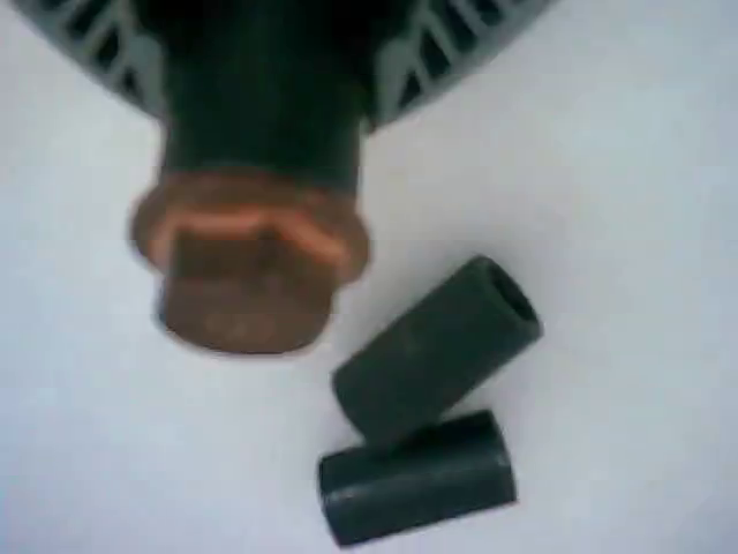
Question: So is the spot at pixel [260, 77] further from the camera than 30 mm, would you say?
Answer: yes

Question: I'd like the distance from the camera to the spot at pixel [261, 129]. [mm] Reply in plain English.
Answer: About 58 mm.

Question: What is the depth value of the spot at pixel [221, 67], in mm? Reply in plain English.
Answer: It's about 62 mm away.

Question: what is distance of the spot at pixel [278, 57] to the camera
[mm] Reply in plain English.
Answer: 63 mm or so.

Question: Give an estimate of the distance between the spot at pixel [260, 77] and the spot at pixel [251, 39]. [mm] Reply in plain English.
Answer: About 6 mm apart.

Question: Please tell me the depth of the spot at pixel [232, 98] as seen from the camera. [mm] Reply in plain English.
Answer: About 60 mm.

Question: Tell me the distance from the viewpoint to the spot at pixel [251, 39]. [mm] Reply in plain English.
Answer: About 64 mm.

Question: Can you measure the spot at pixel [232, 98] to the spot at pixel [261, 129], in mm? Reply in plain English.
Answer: They're about 6 mm apart.

